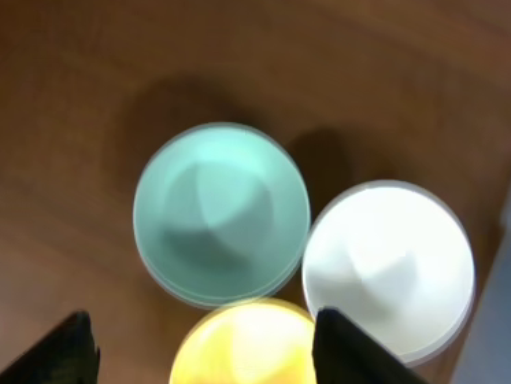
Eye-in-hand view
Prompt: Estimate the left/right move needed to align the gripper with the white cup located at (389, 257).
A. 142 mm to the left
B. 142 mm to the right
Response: B

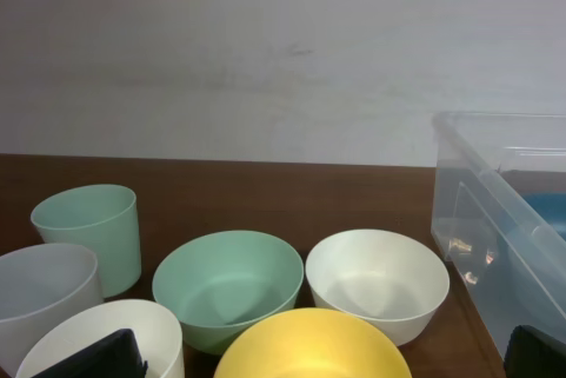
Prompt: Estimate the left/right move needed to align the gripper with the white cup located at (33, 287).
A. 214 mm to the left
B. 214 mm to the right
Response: A

